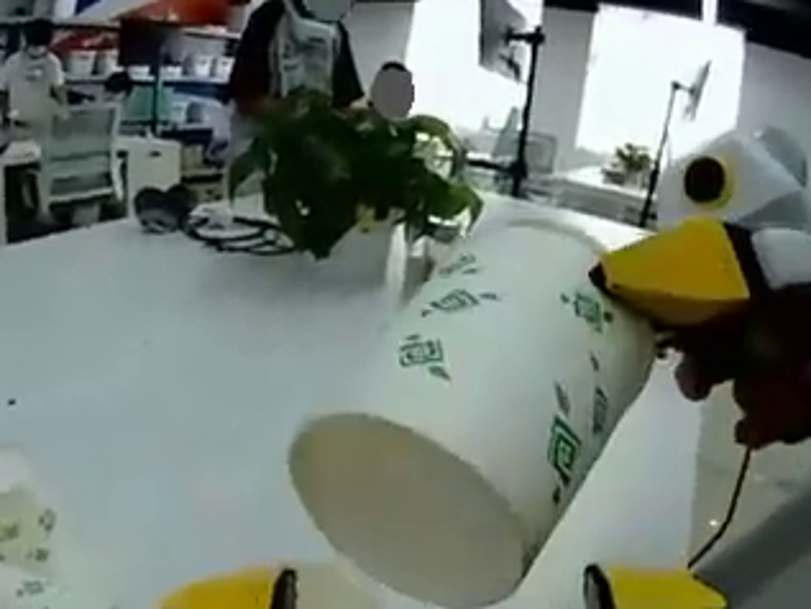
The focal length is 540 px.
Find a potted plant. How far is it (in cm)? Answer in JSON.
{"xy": [346, 170], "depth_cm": 73.0}
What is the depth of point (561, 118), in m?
5.545
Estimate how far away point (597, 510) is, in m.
0.424
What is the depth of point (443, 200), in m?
0.796
